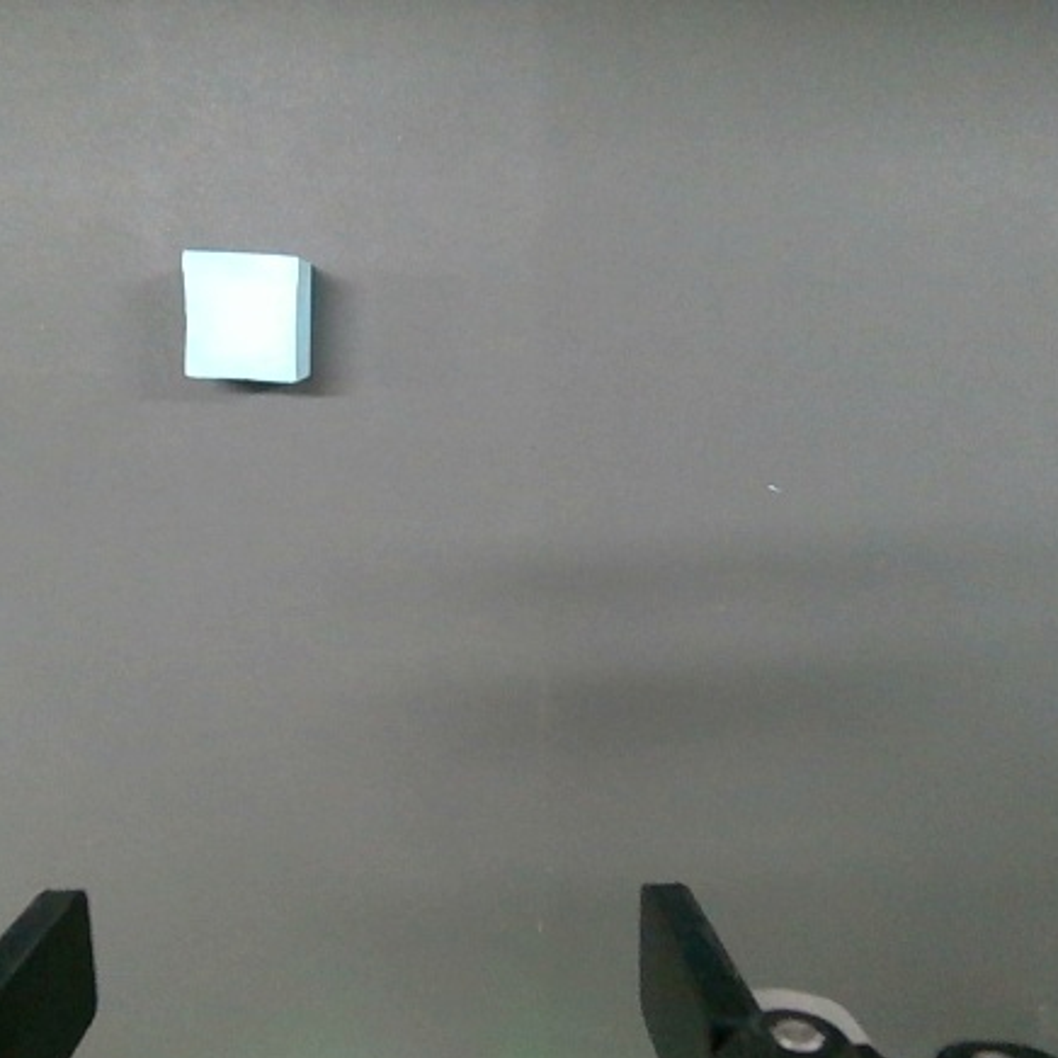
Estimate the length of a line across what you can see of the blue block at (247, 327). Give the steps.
Actual size: about 6.5 cm
Endpoints: (245, 385), (251, 254)
Apparent size = sqrt((251 - 245)^2 + (385 - 254)^2) = 131 px
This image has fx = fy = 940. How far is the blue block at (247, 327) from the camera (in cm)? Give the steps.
Depth = focal length * actual size / apparent size = 940 * 6.5 / 131 = 46.6 cm
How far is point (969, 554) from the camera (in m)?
0.57
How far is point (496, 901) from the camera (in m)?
0.63
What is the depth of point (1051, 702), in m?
0.59
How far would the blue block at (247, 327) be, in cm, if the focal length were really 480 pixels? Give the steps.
Depth = focal length * actual size / apparent size = 480 * 6.5 / 131 = 23.8 cm
